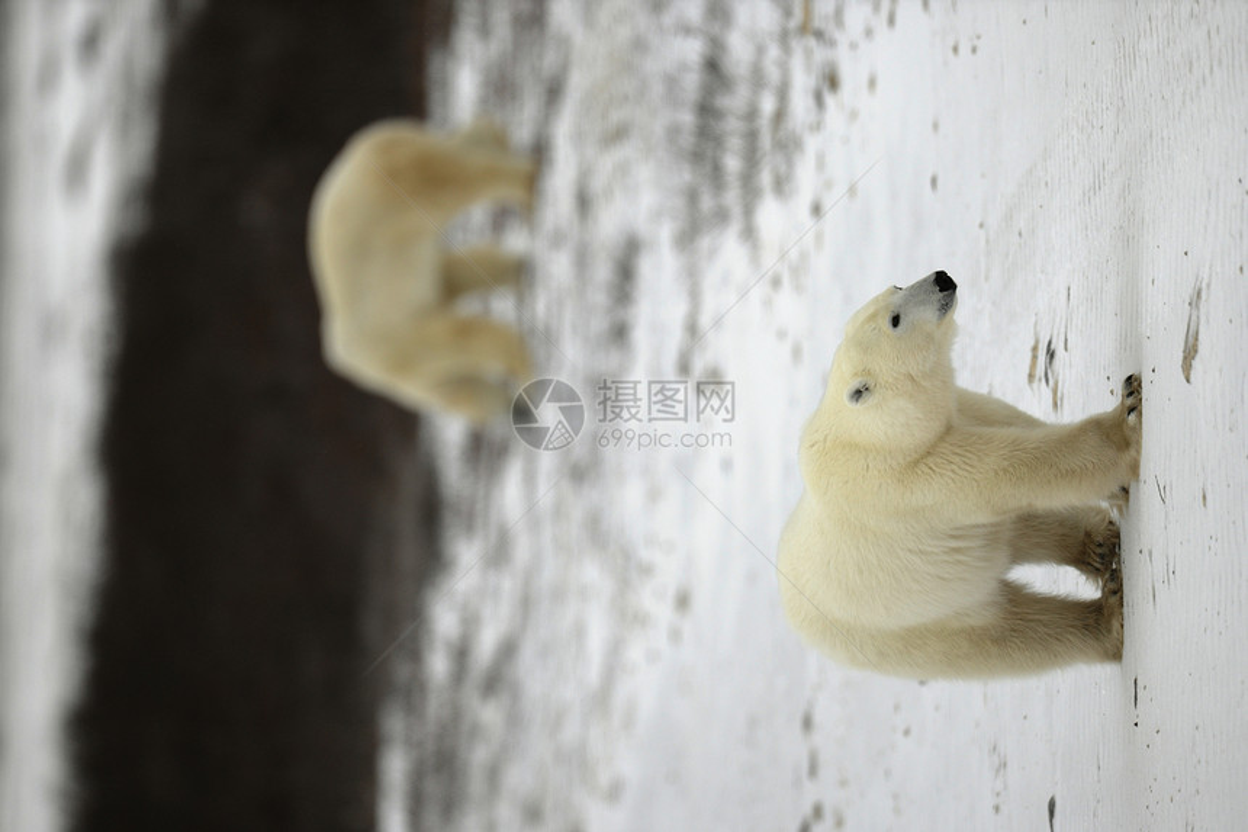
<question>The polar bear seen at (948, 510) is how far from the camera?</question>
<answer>Approximately 4.70 m</answer>
